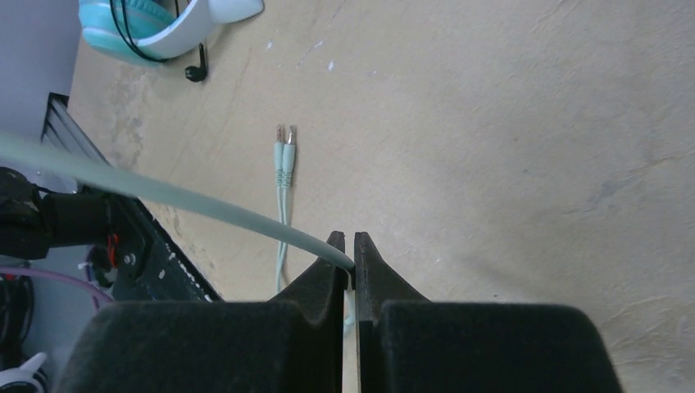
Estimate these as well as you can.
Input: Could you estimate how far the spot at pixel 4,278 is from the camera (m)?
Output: approx. 0.626 m
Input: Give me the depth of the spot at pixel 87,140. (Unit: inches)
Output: approx. 20.1 in
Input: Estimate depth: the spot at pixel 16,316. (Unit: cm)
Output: approx. 61.7 cm
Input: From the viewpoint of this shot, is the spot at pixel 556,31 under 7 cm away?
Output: no
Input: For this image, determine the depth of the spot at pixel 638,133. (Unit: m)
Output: approx. 0.158 m
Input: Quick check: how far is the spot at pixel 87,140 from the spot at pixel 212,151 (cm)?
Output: approx. 30.8 cm
